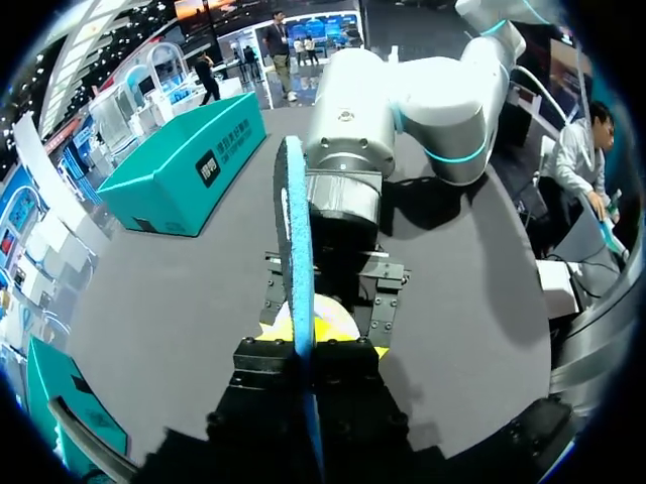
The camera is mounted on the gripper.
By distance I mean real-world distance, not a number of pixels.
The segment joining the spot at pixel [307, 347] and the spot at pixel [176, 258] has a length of 13.3 inches.
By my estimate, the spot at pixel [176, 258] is 12.7 inches from the camera.
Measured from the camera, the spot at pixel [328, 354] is 3.3 inches away.
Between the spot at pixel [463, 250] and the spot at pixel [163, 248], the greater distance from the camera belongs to the spot at pixel [163, 248].
